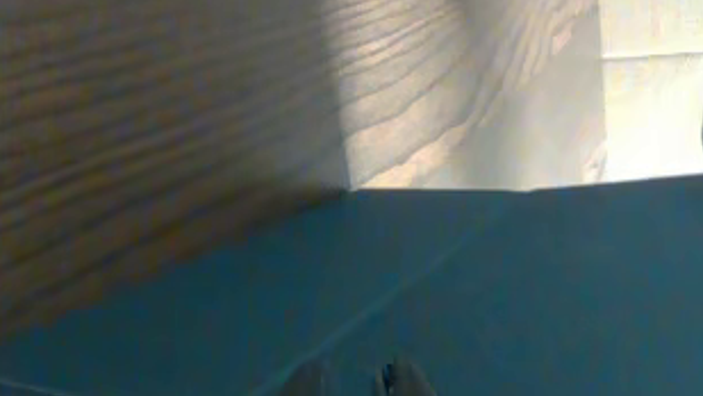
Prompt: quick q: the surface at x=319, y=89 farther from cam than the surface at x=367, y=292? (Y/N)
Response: Y

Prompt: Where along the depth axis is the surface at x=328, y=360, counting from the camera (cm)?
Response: 15 cm

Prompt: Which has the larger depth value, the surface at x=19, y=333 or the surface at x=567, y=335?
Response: the surface at x=19, y=333

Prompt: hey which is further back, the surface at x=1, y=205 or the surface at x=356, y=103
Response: the surface at x=356, y=103

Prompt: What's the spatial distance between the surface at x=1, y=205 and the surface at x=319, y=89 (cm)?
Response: 16 cm

